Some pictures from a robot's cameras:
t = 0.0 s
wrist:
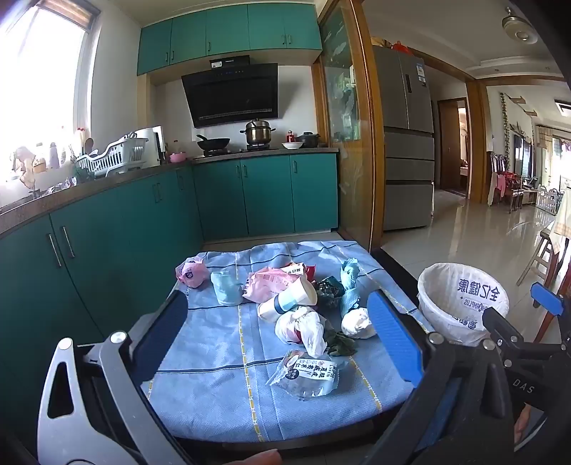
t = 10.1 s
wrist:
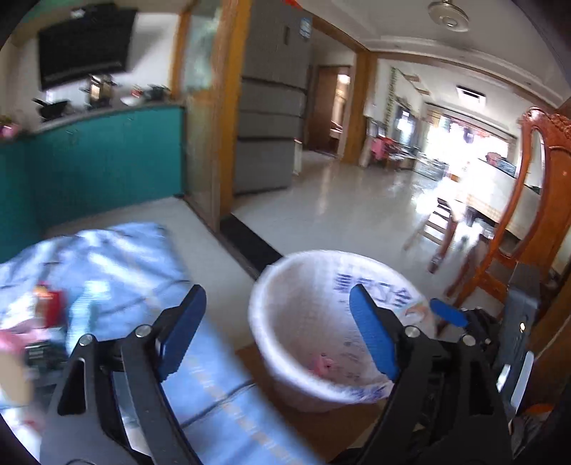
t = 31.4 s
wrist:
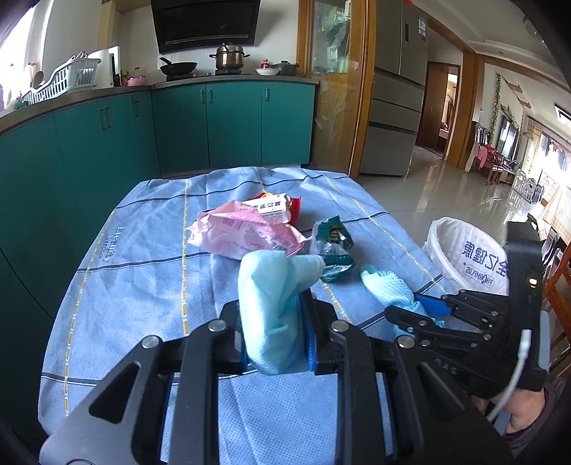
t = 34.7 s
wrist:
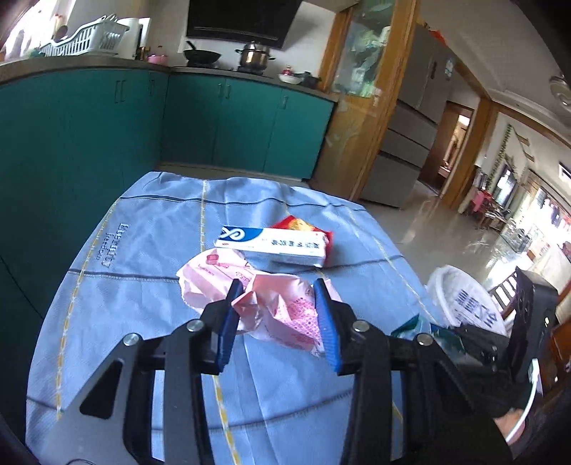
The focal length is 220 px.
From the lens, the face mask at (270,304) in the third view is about 7.7 cm away.
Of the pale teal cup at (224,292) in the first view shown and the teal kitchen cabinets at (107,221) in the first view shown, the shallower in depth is the pale teal cup.
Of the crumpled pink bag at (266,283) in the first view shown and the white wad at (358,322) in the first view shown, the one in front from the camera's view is the white wad.
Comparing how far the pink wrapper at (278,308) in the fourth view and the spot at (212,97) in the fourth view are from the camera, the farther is the spot at (212,97) in the fourth view.
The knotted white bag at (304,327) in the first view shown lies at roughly 29.3 cm from the camera.
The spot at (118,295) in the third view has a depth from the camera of 20.9 cm.
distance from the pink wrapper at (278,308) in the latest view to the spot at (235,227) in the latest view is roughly 19.8 cm
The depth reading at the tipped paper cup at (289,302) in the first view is 33.7 cm.
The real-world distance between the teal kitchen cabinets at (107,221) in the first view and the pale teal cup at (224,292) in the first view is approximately 57.4 cm.
